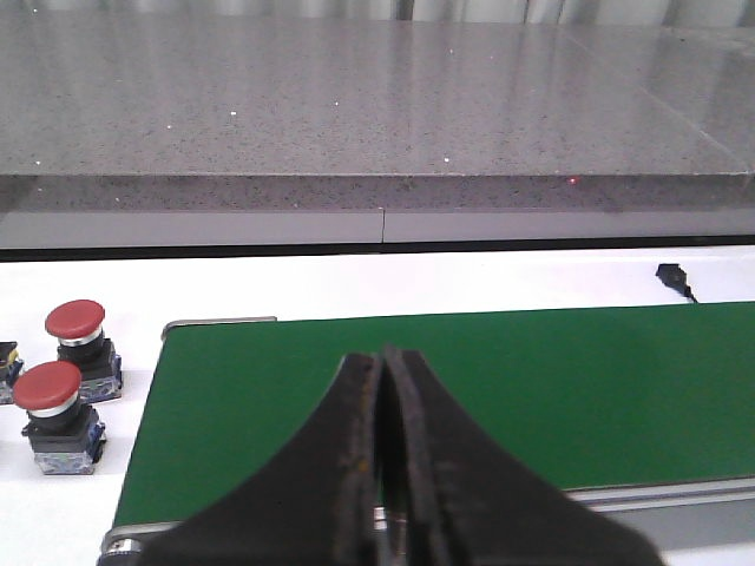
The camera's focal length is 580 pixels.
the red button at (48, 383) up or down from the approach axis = down
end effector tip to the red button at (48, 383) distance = 32 cm
